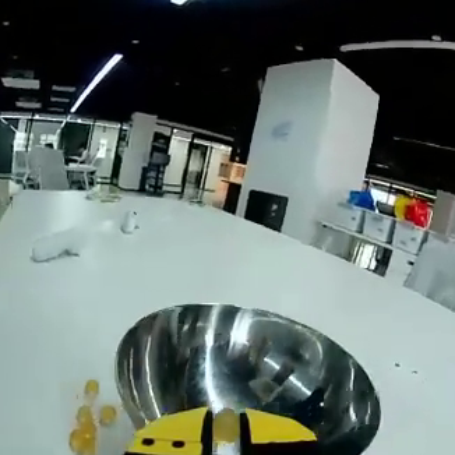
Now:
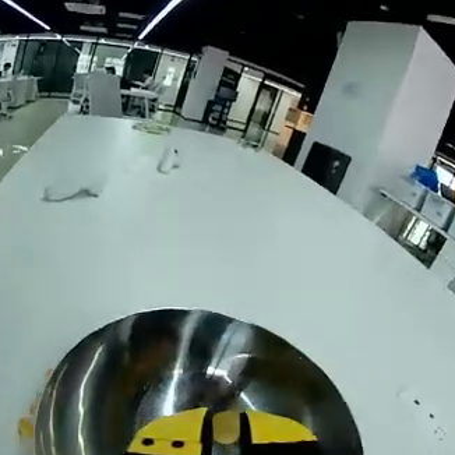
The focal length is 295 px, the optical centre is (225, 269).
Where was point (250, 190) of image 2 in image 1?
[207, 238]
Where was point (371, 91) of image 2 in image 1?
[297, 131]
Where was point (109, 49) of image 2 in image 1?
[44, 125]
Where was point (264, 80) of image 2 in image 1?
[193, 139]
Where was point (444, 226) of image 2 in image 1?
[387, 240]
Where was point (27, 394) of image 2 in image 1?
[72, 407]
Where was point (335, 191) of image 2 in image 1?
[279, 230]
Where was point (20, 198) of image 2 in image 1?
[8, 260]
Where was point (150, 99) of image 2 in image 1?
[88, 173]
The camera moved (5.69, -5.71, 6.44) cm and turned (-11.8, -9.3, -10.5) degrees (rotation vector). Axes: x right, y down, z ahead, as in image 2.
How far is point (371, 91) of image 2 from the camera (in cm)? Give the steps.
Match in image 1: (297, 131)
Lens distortion: too large to triangulate
Depth by eye ~ 227.5 cm
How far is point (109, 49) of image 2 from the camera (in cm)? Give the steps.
Match in image 1: (44, 125)
Lens distortion: too large to triangulate
Depth by eye ~ 515.4 cm
